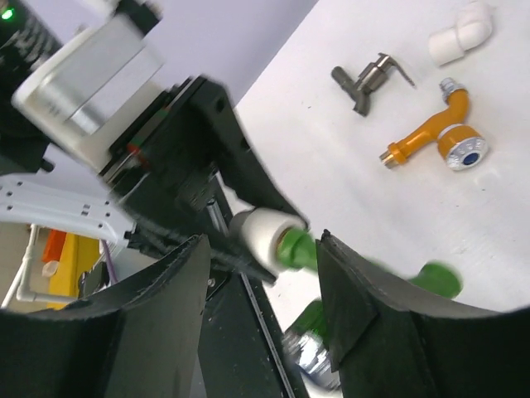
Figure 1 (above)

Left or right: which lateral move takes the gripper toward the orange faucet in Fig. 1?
right
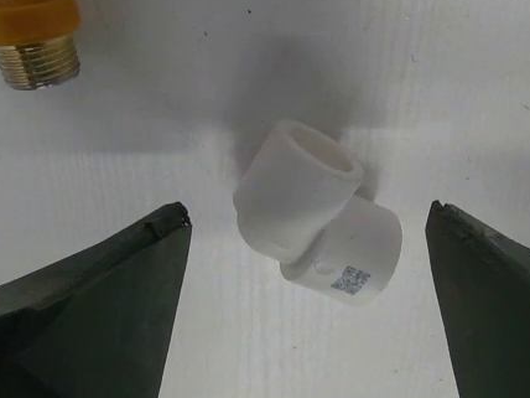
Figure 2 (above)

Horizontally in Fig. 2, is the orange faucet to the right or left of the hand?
left
